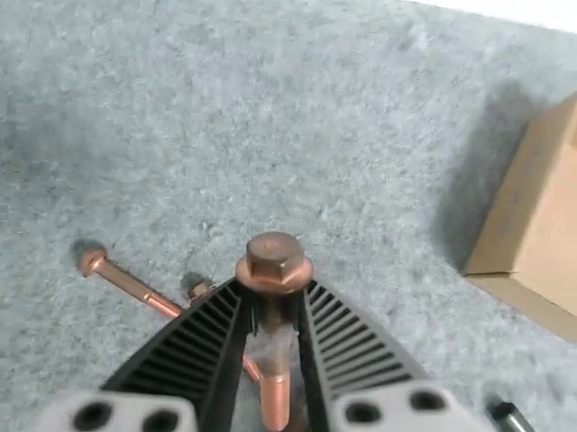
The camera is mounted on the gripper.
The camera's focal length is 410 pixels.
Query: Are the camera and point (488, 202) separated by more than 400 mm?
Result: No
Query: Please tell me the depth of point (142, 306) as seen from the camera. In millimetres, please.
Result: The camera is 261 mm from point (142, 306).
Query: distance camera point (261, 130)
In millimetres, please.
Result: The depth is 296 mm.
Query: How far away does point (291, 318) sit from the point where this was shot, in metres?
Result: It's roughly 0.114 m from the lens.
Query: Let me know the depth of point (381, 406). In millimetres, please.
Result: It's about 69 mm away.
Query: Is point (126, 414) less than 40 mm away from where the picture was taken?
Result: No
